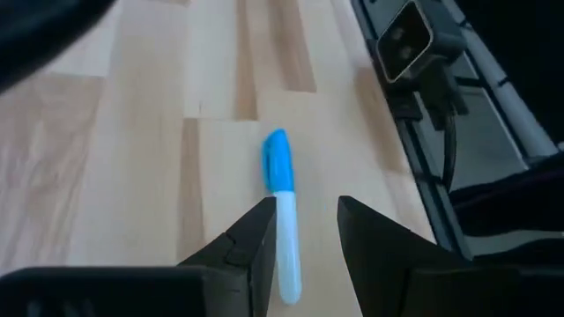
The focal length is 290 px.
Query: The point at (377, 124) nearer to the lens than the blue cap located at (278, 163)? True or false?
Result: false
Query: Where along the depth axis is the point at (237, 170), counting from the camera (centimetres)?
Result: 16 cm
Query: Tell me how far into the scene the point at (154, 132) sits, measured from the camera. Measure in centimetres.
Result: 15 cm
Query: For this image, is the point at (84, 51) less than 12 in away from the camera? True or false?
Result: true
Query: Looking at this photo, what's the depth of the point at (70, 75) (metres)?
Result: 0.16 m
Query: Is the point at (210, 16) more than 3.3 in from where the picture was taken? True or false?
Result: true
